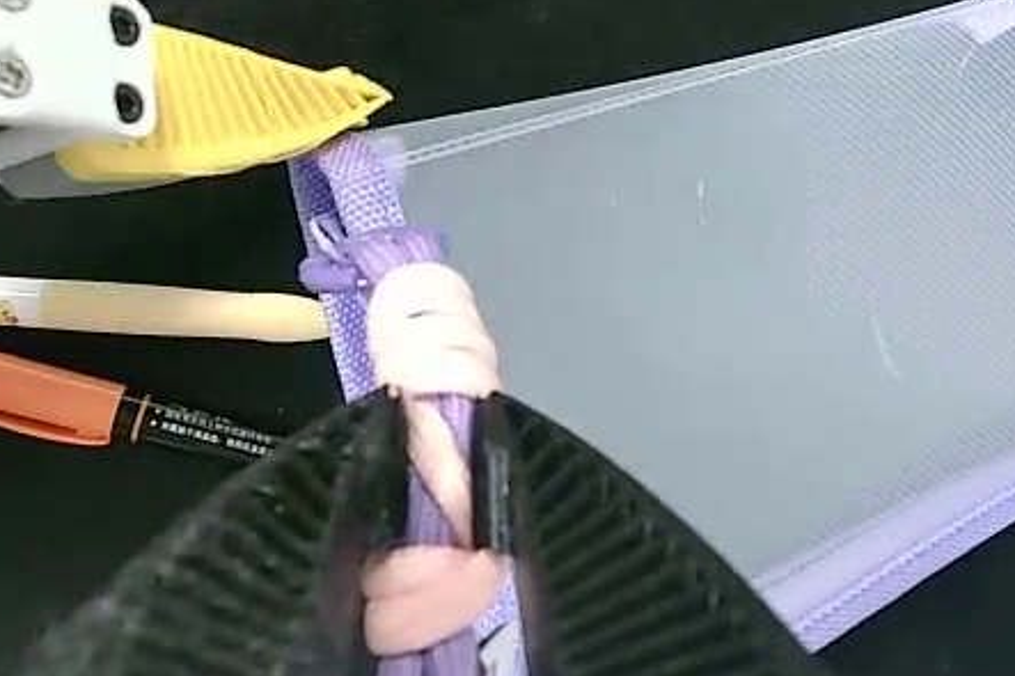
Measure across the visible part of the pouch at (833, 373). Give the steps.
Real size ≈ 14.3 cm
Opposite edges: (758, 56), (888, 604)
Apparent size = √((888 − 758)² + (604 − 56)²) = 563 px
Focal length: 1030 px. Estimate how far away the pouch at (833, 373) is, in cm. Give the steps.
Distance = focal length × real size / apparent size = 1030 × 14.3 / 563 = 26.2 cm
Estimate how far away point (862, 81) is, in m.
0.26
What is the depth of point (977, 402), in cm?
27.1
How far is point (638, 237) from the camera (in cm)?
24.3
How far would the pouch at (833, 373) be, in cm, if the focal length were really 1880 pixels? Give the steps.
Distance = focal length × real size / apparent size = 1880 × 14.3 / 563 = 47.8 cm
